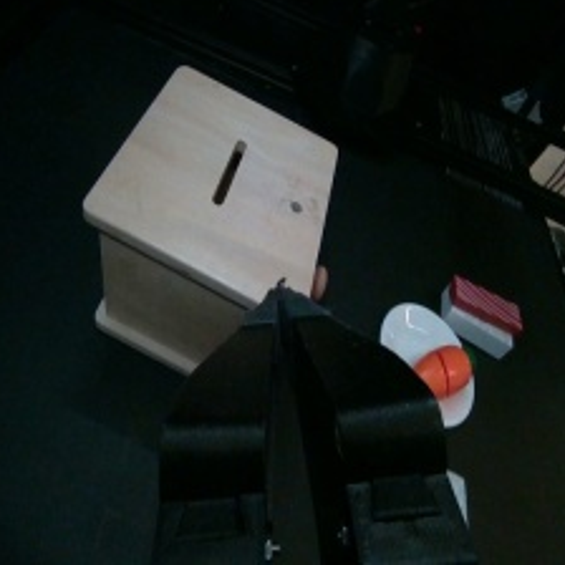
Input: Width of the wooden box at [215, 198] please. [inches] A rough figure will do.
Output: 6 in
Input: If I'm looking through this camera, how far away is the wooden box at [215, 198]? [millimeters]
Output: 278 mm
